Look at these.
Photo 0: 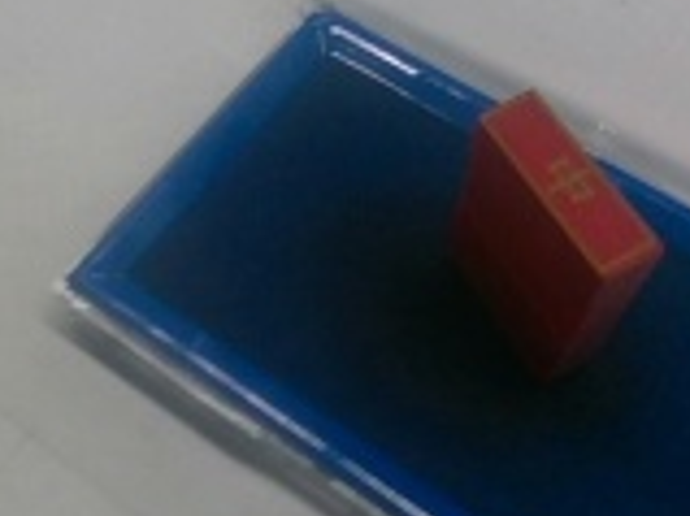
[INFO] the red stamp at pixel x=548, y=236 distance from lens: 0.14m.
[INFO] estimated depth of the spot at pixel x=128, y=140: 0.21m.
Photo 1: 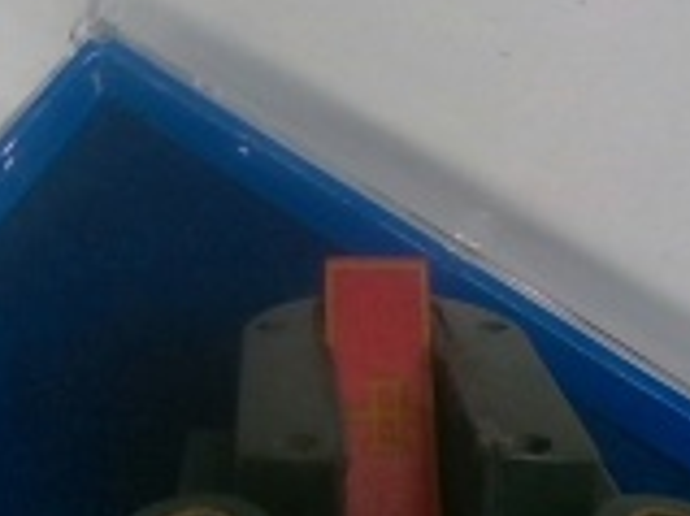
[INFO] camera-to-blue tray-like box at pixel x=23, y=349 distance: 0.13m.
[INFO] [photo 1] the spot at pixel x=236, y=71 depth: 0.17m.
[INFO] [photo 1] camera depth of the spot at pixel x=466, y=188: 0.16m.
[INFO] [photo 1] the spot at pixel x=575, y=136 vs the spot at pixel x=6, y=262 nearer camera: The spot at pixel x=6, y=262.
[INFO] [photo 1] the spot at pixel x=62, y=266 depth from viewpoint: 0.13m.
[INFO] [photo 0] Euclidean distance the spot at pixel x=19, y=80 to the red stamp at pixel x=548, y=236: 0.14m.
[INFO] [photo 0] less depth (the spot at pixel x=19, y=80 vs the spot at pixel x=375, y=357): The spot at pixel x=375, y=357.
